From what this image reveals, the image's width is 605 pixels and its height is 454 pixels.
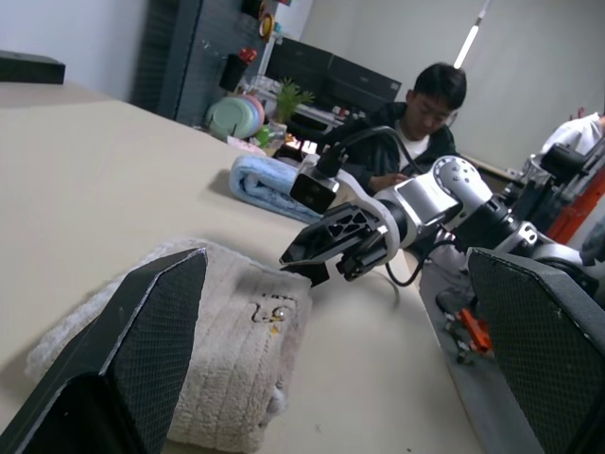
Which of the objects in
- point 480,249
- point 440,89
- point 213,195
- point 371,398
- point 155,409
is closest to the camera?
point 155,409

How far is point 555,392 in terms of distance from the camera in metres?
0.07

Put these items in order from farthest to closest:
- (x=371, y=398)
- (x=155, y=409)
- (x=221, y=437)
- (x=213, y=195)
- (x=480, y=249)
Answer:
(x=213, y=195)
(x=371, y=398)
(x=221, y=437)
(x=480, y=249)
(x=155, y=409)

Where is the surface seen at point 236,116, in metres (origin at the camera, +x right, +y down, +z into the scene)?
(-0.242, -0.413, 1.387)

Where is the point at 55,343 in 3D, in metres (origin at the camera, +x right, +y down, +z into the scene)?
(-0.127, 0.060, 0.189)

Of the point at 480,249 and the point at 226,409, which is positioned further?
the point at 226,409

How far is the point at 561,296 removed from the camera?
0.07m

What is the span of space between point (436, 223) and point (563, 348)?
31.1cm

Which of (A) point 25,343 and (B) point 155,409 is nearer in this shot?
(B) point 155,409

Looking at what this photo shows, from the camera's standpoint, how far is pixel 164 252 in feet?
1.01

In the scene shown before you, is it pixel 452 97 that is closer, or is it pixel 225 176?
pixel 225 176

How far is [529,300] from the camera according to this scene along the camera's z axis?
7.7 centimetres

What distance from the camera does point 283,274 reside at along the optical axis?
301 millimetres

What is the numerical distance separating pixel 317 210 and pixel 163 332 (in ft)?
0.93

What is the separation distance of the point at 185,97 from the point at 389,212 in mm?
1018

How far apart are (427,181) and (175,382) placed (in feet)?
1.12

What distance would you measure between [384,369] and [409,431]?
55 mm

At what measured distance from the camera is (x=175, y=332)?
81 mm

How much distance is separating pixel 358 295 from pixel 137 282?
0.33 m

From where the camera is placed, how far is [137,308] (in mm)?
67

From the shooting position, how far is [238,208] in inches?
18.73

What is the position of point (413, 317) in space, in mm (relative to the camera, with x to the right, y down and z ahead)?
(115, 93, 381)

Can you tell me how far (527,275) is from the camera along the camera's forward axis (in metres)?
0.08
